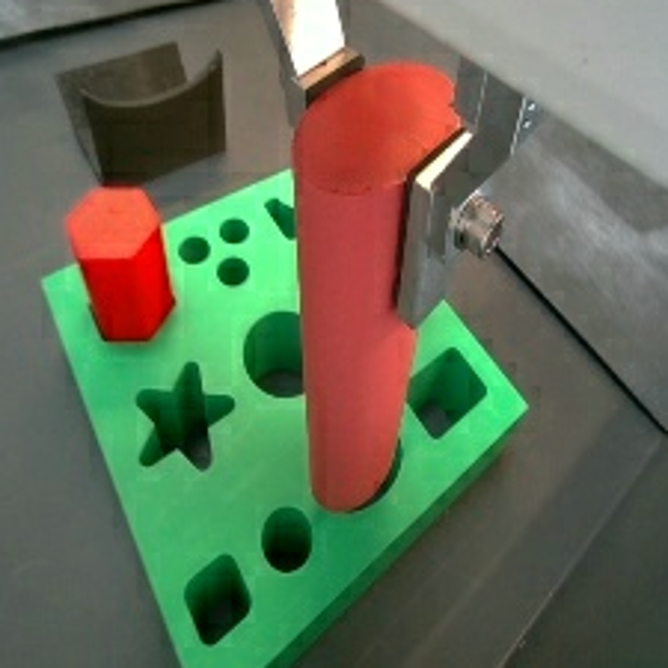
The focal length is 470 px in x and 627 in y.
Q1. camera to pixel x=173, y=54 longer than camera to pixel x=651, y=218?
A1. yes

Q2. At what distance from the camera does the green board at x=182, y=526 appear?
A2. 0.237 m

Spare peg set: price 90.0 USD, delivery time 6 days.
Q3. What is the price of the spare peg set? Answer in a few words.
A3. 90.0 USD

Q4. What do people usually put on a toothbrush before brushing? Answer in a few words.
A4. A bit of toothpaste

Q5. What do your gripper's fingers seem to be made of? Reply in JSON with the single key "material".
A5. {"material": "metal"}

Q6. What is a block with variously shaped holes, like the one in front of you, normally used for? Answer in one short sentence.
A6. It is normally used for fitting matching shaped pegs into its holes.

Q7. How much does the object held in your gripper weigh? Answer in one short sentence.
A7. I can't tell its weight from the photo.

